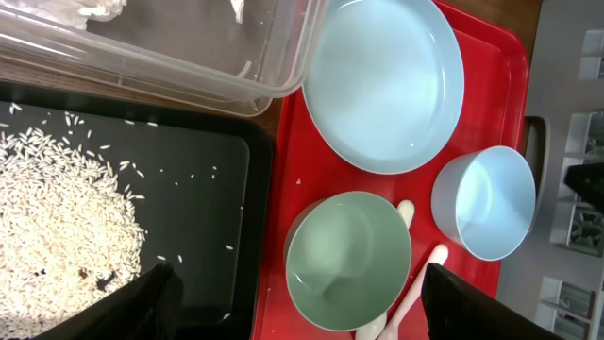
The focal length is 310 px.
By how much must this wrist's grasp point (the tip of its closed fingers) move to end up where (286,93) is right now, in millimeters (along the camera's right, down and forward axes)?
(-8, -77, 77)

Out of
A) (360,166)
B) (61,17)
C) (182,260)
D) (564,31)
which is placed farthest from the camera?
(564,31)

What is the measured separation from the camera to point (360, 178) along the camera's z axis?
0.308m

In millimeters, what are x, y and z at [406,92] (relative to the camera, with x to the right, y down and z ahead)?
(108, -82, 319)

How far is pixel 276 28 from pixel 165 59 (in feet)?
0.478

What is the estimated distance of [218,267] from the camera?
0.870 ft

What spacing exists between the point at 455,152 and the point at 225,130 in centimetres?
25.8

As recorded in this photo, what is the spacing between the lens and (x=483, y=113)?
36.1cm

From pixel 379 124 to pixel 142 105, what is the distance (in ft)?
0.700

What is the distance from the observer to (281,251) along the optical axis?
283 millimetres

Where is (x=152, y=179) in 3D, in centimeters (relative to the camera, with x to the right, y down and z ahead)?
(-12.0, 0.7, 24.3)

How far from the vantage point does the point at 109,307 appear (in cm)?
6.5

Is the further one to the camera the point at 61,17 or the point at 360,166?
the point at 360,166

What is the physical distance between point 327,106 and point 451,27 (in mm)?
181

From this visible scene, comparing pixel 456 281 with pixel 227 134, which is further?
pixel 227 134

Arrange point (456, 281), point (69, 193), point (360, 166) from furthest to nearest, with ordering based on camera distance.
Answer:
point (360, 166), point (69, 193), point (456, 281)

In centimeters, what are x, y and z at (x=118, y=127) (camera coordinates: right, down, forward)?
(-14.1, -3.3, 23.2)

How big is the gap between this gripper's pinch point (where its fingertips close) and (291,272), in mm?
197

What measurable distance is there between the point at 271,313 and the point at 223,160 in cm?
14.8

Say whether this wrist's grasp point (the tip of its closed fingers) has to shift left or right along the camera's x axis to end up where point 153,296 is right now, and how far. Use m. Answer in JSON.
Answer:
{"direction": "left", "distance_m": 0.038}

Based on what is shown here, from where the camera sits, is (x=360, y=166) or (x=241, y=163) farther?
(x=360, y=166)

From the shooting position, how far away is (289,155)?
281mm

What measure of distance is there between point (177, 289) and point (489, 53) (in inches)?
16.18

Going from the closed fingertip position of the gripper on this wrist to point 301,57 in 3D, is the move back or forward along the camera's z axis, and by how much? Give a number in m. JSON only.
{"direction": "forward", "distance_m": 0.076}

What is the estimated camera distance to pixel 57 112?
0.218 m

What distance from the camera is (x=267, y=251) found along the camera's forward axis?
278mm

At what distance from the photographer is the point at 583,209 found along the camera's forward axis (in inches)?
12.80
